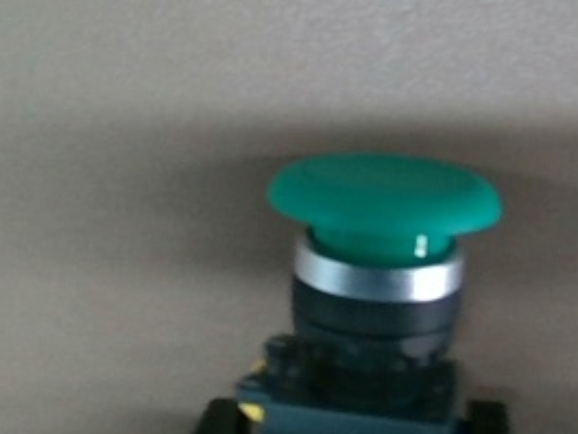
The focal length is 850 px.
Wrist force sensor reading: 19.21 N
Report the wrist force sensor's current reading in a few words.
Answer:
19.21 N
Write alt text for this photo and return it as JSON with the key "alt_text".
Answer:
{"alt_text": "A green mushroom-shaped push button with a silver collar on a dark base, in front of a plain grey-beige surface."}
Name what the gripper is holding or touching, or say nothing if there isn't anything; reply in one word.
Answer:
Nothing
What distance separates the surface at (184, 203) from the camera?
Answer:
6.7 in
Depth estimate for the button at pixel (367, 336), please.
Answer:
5.6 in
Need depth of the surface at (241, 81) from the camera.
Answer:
6.4 in
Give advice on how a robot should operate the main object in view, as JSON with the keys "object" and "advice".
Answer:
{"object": "green mushroom-head push button", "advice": "Press the centre of the wide cap straight down towards the base with closed fingers, using gentle, steady force, then release."}
